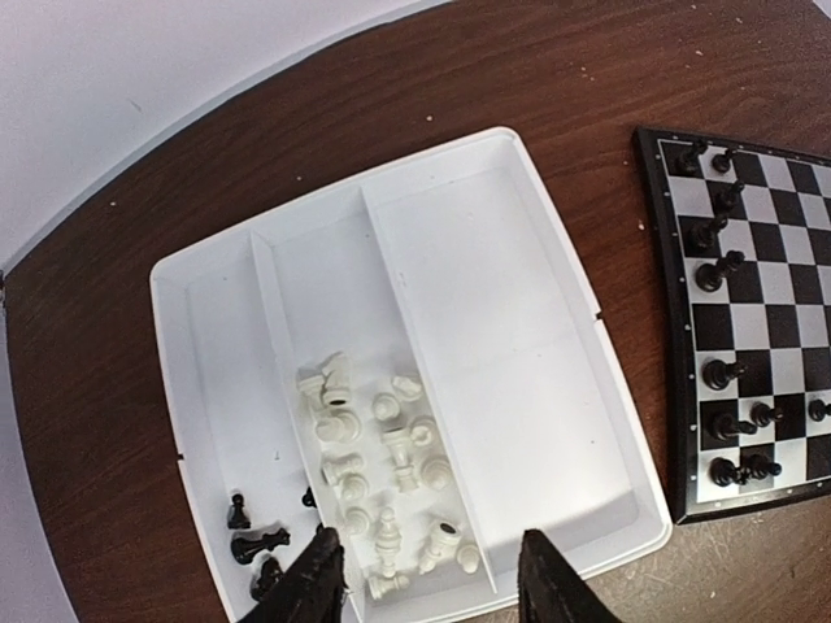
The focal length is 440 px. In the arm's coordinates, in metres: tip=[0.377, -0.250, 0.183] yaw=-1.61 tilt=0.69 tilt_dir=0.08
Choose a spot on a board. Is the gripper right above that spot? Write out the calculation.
Board: at (766, 321)
Going straight down, the gripper lands at: (457, 486)
Error right in the picture: about 0.218 m
Error up in the picture: about 0.092 m
Picture right, in the arm's axes = (cos(yaw), sin(yaw)) = (cos(-1.61), sin(-1.61)) = (-0.039, -0.999)
Picture up, in the arm's axes = (-sin(yaw), cos(yaw)) = (0.999, -0.039)
Move = error right * picture right + error up * picture up = 0.218 * (-0.039, -0.999) + 0.092 * (0.999, -0.039) = (0.083, -0.221) m
Target = tip + move = (0.377, -0.250) + (0.083, -0.221) = (0.460, -0.471) m
Distance to move = sqrt(0.083^2 + (-0.221)^2) = 0.236 m
Lined up (within 0.02 m)? 0.236 >= 0.02, so no
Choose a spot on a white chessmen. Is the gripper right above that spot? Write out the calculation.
White chessmen: at (446, 537)
Going straight down, the gripper lands at: (457, 486)
Error right in the picture: about -0.007 m
Error up in the picture: about -0.031 m
Picture right, in the arm's axes = (cos(yaw), sin(yaw)) = (cos(-1.61), sin(-1.61)) = (-0.039, -0.999)
Picture up, in the arm's axes = (-sin(yaw), cos(yaw)) = (0.999, -0.039)
Move = error right * picture right + error up * picture up = -0.007 * (-0.039, -0.999) + (-0.031) * (0.999, -0.039) = (-0.031, 0.008) m
Target = tip + move = (0.377, -0.250) + (-0.031, 0.008) = (0.346, -0.242) m
Distance to move = sqrt((-0.031)^2 + 0.008^2) = 0.032 m
Lined up (within 0.02 m)? 0.032 >= 0.02, so no
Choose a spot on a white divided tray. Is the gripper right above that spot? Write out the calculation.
White divided tray: at (431, 266)
Going straight down, the gripper lands at: (457, 486)
Error right in the picture: about -0.016 m
Error up in the picture: about 0.137 m
Picture right, in the arm's axes = (cos(yaw), sin(yaw)) = (cos(-1.61), sin(-1.61)) = (-0.039, -0.999)
Picture up, in the arm's axes = (-sin(yaw), cos(yaw)) = (0.999, -0.039)
Move = error right * picture right + error up * picture up = -0.016 * (-0.039, -0.999) + 0.137 * (0.999, -0.039) = (0.137, 0.011) m
Target = tip + move = (0.377, -0.250) + (0.137, 0.011) = (0.514, -0.239) m
Distance to move = sqrt(0.137^2 + 0.011^2) = 0.137 m
Lined up (within 0.02 m)? 0.137 >= 0.02, so no
